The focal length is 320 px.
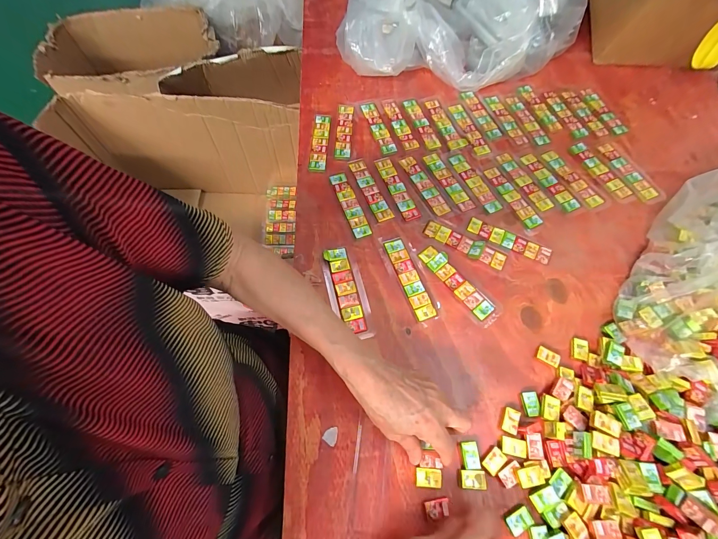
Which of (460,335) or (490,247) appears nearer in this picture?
(460,335)

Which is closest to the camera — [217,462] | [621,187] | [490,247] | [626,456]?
[217,462]

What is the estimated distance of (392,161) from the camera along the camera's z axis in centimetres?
50.7

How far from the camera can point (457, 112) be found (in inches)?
22.35

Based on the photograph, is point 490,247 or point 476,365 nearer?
point 476,365

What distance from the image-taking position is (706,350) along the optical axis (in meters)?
0.377

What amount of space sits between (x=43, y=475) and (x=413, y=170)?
501mm

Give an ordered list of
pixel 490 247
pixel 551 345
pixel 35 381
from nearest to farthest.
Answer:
pixel 35 381 → pixel 551 345 → pixel 490 247

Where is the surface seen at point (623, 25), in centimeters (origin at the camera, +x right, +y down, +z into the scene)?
(48.1, -44.2, 57.3)

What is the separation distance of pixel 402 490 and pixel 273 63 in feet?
3.649

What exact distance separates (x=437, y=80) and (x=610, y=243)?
16.83 inches

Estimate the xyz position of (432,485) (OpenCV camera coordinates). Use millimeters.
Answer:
(76, 223, 326)

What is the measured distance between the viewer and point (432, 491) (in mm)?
327

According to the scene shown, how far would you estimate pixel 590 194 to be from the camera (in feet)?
1.633

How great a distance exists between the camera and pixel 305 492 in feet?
1.068

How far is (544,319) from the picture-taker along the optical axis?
16.31 inches

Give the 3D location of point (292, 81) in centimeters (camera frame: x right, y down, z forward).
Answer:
(-20.9, -59.2, 99.6)

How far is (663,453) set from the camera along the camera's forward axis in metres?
0.319

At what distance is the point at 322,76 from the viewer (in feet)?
2.022

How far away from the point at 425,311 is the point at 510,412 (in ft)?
0.481

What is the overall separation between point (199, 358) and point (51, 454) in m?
0.112

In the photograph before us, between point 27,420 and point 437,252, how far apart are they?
0.412 m

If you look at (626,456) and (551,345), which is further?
(551,345)
